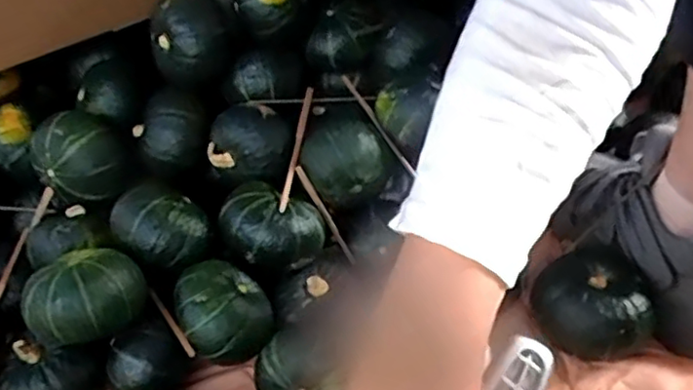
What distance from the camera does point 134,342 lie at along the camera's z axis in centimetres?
52.0

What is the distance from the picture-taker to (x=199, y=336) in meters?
0.52

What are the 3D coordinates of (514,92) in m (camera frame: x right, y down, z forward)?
(0.063, -0.039, 0.248)

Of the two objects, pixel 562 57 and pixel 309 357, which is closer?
pixel 562 57

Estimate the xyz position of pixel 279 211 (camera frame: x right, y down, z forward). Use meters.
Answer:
(-0.060, 0.014, 0.570)

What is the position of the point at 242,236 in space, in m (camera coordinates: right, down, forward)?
(-0.092, 0.036, 0.561)

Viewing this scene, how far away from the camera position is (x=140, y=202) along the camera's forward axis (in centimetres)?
54.7

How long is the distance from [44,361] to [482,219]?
43.6 cm

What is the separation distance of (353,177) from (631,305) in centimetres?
26.1

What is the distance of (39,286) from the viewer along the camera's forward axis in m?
0.50

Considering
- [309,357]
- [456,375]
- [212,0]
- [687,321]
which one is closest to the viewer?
[456,375]

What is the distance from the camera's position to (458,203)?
0.25 meters

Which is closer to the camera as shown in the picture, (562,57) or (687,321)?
(562,57)

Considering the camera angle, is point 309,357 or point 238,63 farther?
point 238,63

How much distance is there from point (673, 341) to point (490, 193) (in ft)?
1.37

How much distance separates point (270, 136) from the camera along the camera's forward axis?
0.61 meters

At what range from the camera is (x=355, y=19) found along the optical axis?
63.8cm

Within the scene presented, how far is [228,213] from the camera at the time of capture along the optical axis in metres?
0.57

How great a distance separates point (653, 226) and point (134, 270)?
437 millimetres

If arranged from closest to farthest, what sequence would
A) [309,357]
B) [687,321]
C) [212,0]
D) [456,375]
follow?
1. [456,375]
2. [309,357]
3. [687,321]
4. [212,0]

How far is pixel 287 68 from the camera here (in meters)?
0.67

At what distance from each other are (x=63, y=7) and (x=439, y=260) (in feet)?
1.86

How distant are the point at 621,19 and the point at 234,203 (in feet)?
1.28
